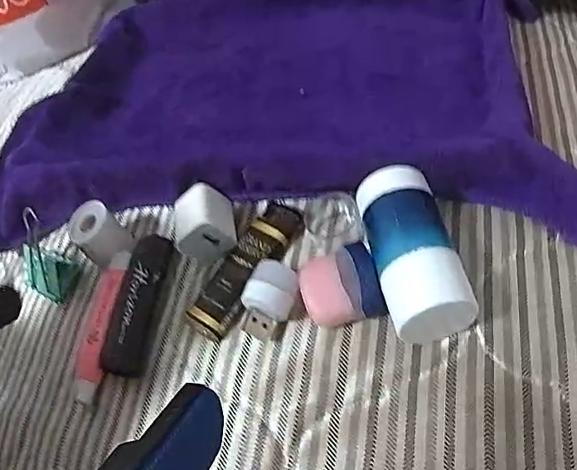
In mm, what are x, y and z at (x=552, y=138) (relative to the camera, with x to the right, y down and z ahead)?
(149, -57, 259)

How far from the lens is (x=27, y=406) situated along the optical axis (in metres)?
0.25

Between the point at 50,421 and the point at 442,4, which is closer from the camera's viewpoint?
the point at 50,421

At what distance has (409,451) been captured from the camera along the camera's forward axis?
18.5 cm

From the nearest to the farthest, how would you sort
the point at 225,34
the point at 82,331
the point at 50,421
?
the point at 50,421
the point at 82,331
the point at 225,34

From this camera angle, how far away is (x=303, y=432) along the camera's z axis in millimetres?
203

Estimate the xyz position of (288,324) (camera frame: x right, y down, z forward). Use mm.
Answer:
(-1, 41, 237)

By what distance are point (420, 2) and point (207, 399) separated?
0.34 metres

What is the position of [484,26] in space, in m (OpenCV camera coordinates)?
(0.124, -0.142, 0.304)

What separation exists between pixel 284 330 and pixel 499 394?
101 millimetres

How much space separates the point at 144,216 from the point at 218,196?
6.5 centimetres

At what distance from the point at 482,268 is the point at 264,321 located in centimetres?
10.4

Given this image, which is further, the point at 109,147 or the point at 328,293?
the point at 109,147

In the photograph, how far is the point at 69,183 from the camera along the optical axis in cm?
30.9

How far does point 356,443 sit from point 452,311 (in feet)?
0.22

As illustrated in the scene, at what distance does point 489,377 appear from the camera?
19.2 centimetres

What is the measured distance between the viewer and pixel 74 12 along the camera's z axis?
44.9 cm

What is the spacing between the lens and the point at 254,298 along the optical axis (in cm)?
22.7

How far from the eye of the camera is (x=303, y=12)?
1.278ft

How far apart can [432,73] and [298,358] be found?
202mm

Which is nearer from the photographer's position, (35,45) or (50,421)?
(50,421)

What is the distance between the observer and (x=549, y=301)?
0.664ft

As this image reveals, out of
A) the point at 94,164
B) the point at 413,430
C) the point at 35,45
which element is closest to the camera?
the point at 413,430
